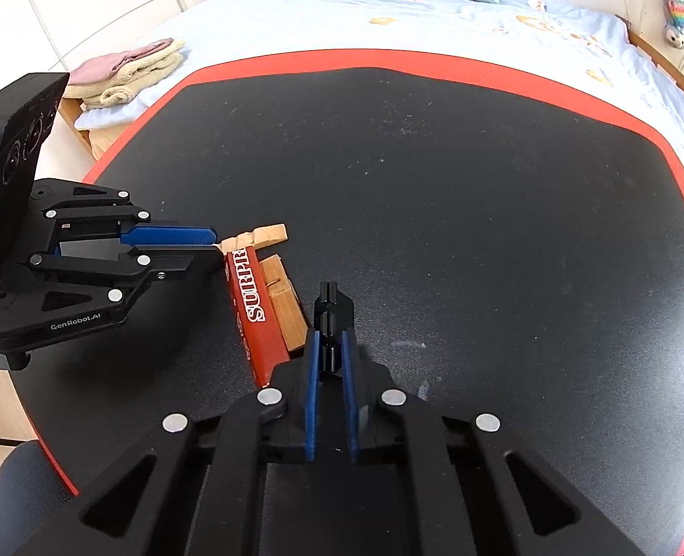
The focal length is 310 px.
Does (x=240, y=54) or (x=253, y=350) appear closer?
(x=253, y=350)

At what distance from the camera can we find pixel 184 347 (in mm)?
151

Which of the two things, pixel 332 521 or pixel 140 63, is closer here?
pixel 332 521

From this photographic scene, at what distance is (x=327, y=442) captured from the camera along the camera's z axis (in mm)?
120

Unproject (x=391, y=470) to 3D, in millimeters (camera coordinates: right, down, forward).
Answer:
(22, 82, 110)

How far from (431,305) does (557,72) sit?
568 mm

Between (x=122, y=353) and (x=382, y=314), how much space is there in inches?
6.34

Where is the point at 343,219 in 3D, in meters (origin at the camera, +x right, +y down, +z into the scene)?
(0.001, -0.034, 0.176)

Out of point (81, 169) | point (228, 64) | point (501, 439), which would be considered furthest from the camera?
point (81, 169)

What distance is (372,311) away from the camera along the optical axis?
0.146 m

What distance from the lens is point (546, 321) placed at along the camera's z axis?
12.8 cm

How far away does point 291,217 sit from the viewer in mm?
182

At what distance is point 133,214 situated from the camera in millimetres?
146

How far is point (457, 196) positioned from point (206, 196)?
0.175 m

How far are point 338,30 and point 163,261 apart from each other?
0.679 m

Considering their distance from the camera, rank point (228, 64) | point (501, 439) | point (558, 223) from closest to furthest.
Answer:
point (501, 439) < point (558, 223) < point (228, 64)

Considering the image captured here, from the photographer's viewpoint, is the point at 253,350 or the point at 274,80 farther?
the point at 274,80

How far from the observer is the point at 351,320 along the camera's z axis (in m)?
0.134

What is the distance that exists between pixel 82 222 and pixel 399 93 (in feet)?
0.875

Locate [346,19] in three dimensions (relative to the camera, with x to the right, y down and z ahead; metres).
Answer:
(0.022, -0.659, 0.573)

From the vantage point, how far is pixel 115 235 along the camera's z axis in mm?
145

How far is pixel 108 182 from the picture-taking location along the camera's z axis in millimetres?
255

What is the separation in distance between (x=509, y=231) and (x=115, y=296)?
0.673 ft
